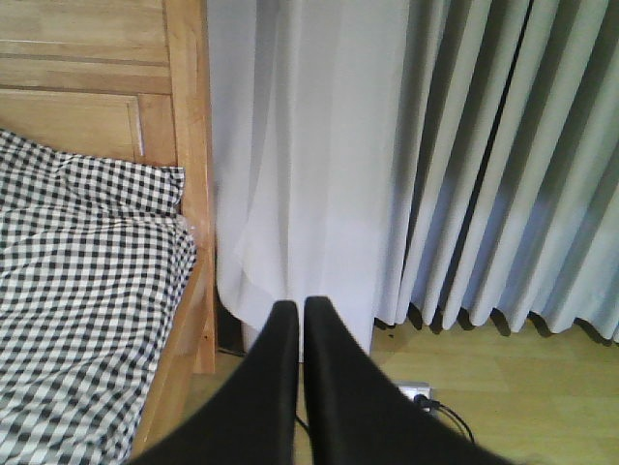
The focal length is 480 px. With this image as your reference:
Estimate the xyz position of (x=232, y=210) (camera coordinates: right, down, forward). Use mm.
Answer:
(-156, -4, 1124)

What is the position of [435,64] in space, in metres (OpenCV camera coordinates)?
(0.306, -0.332, 1.081)

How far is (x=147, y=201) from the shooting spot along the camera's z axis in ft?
3.14

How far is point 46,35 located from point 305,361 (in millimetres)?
949

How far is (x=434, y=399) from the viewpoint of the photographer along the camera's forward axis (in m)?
1.27

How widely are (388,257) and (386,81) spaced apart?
512mm

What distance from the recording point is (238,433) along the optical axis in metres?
0.07

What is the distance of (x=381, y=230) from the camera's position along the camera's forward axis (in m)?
1.14

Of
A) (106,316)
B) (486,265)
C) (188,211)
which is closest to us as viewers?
(106,316)

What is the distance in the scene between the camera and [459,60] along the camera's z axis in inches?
41.56

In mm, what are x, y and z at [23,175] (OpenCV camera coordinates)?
(-501, -67, 878)

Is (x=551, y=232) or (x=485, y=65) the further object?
(x=551, y=232)

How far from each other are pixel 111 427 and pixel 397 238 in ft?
2.96

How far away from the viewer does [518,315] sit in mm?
1438

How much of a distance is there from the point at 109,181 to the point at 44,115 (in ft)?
0.58

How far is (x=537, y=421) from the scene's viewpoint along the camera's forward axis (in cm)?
123.1

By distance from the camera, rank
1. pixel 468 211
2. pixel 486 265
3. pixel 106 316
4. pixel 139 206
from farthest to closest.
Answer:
pixel 486 265 → pixel 468 211 → pixel 139 206 → pixel 106 316

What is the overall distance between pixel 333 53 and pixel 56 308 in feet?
2.27

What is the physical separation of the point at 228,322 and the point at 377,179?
0.57 m

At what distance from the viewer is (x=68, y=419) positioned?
515mm

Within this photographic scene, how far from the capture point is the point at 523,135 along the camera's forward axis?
3.943 ft

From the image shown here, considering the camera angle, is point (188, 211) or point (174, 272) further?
point (188, 211)

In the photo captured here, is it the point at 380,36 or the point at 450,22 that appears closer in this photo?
the point at 380,36
